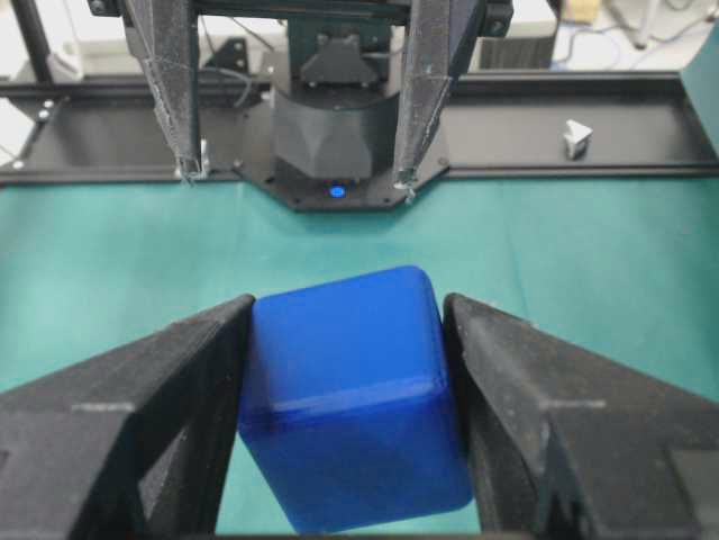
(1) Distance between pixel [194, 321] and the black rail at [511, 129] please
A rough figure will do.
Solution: ~0.58 m
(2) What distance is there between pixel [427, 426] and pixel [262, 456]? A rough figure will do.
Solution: ~0.03 m
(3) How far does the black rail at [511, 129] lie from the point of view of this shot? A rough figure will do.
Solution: ~0.67 m
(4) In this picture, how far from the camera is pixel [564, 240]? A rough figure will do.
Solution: ~0.59 m
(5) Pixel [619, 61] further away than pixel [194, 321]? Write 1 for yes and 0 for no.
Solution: 1
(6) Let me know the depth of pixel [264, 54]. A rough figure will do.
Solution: ~0.70 m
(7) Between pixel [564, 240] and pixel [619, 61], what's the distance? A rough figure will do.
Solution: ~0.75 m
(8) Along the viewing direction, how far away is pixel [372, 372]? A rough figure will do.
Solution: ~0.12 m
